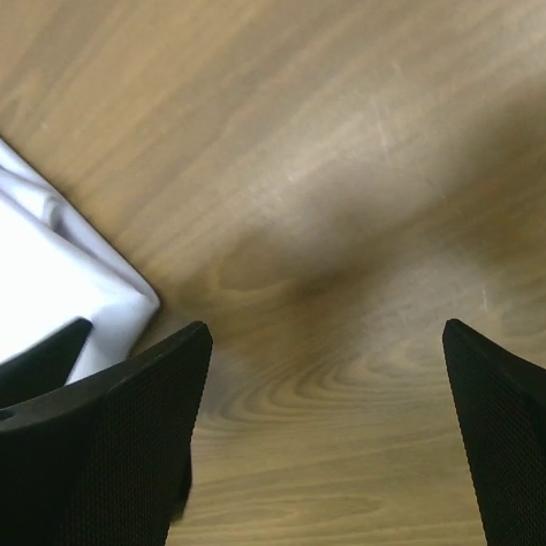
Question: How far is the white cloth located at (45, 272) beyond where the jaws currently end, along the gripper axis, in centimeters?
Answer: about 8.1 cm

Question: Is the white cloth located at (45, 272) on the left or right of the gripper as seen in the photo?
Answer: left

